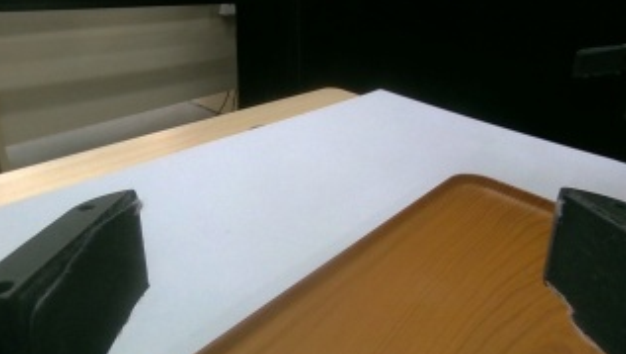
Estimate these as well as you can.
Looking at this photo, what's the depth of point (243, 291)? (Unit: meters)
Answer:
0.282 meters.
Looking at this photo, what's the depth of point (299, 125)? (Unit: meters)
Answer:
0.551 meters.
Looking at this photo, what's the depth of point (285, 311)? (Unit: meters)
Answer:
0.266 meters.
